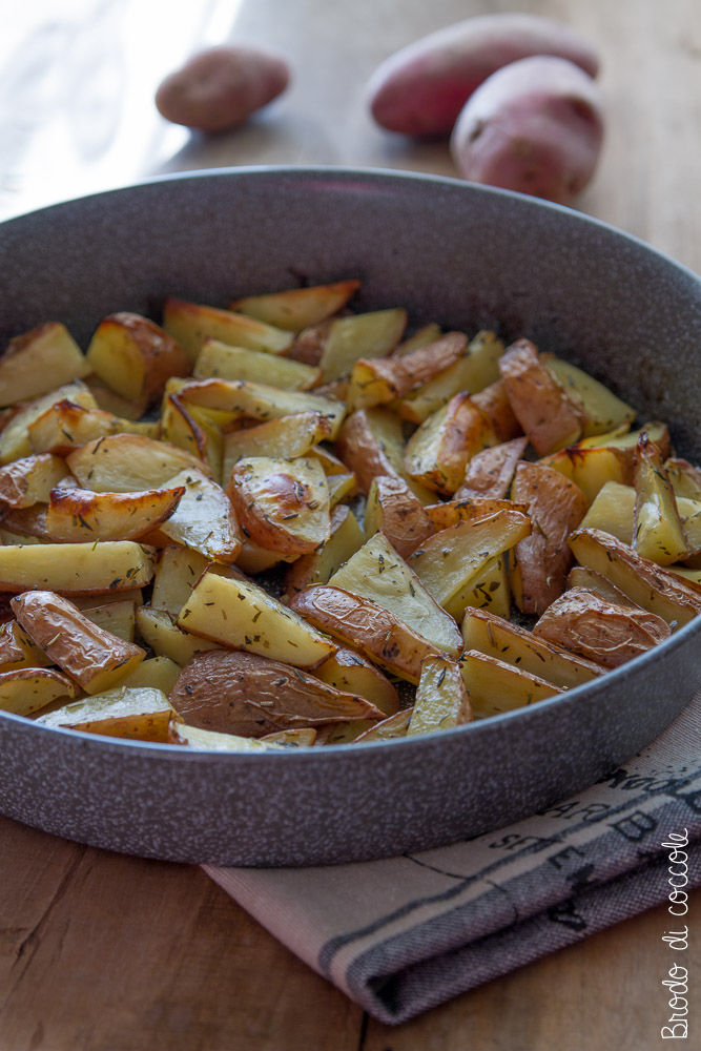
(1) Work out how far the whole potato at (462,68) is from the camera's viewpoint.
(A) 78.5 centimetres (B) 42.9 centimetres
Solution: (A) 78.5 centimetres
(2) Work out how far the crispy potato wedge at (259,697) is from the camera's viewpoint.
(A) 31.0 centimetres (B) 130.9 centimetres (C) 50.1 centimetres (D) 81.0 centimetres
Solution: (C) 50.1 centimetres
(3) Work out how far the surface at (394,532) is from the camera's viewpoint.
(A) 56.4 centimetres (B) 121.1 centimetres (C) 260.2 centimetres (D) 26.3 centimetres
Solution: (A) 56.4 centimetres
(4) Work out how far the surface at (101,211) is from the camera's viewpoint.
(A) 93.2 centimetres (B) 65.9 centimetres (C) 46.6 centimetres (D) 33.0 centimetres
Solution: (B) 65.9 centimetres
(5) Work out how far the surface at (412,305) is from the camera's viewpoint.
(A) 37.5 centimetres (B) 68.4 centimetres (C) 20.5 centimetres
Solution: (B) 68.4 centimetres
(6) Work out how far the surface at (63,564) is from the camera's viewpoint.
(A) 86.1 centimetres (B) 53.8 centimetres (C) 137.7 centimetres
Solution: (B) 53.8 centimetres
